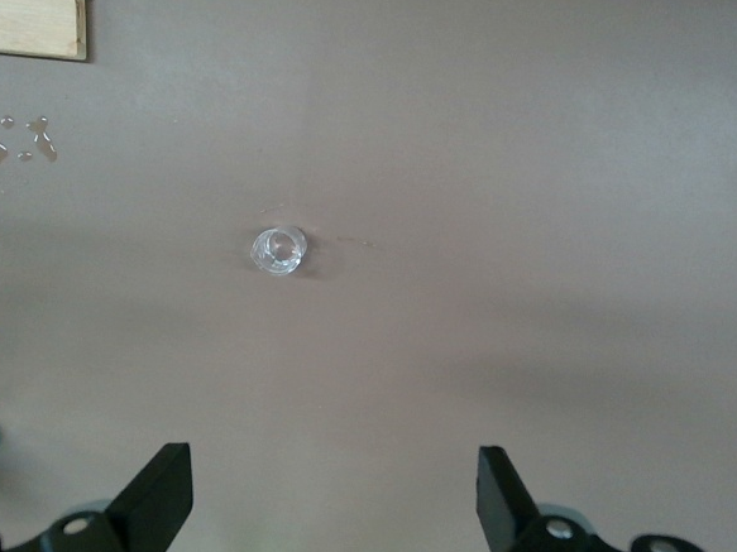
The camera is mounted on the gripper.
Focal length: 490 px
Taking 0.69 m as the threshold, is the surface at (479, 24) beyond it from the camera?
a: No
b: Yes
a
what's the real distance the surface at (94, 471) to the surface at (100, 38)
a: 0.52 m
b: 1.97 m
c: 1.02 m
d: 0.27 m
a
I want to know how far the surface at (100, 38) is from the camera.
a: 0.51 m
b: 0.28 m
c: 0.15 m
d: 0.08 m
a
